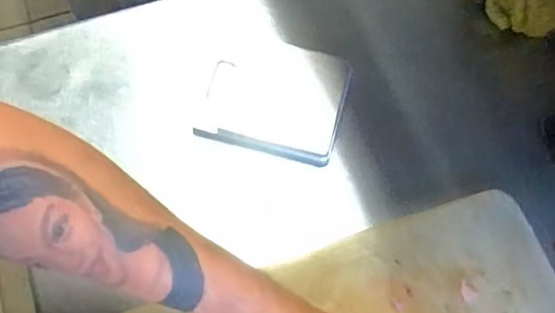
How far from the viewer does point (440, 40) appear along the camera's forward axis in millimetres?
596

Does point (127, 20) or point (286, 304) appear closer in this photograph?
point (286, 304)

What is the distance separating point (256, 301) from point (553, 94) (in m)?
0.384

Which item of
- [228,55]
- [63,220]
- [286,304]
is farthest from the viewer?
[228,55]

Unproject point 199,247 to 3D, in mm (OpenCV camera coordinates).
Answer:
(-48, 56, 355)

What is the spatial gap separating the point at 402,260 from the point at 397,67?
0.225m

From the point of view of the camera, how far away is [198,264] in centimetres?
35.3

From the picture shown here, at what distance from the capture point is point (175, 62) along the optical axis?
0.540m

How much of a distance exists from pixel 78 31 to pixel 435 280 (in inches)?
15.41

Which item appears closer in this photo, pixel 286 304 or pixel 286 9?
pixel 286 304

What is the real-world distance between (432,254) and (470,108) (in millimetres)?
198

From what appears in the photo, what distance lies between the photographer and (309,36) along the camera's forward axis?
0.586 meters

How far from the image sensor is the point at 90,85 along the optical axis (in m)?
0.535

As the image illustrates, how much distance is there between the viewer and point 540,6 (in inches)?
21.28

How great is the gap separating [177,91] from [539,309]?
357 millimetres

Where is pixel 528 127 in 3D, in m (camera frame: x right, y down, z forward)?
(0.253, -0.029, 0.581)

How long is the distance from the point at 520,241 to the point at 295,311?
21.7 centimetres

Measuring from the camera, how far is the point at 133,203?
0.350m

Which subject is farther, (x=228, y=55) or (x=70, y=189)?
(x=228, y=55)

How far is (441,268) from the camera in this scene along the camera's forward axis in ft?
1.509

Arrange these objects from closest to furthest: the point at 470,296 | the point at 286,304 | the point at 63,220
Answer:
the point at 63,220
the point at 286,304
the point at 470,296

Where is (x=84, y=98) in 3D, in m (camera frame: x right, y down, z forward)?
(-0.177, -0.054, 0.531)

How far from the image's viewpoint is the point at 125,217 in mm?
344
